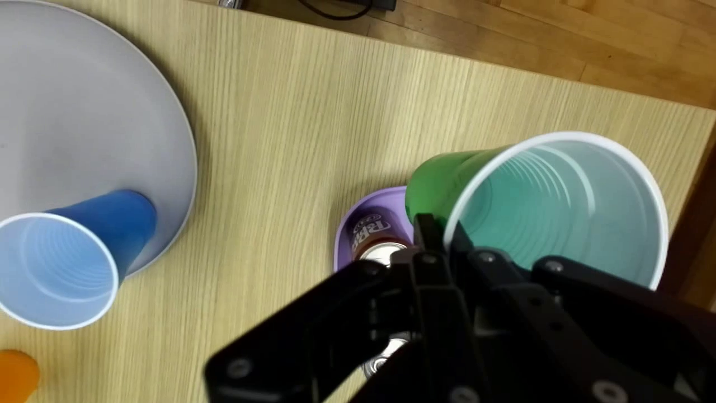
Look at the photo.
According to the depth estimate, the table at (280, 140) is 0.406m from the camera.
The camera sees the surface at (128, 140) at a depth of 0.391m.
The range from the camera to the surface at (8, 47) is 0.361m.
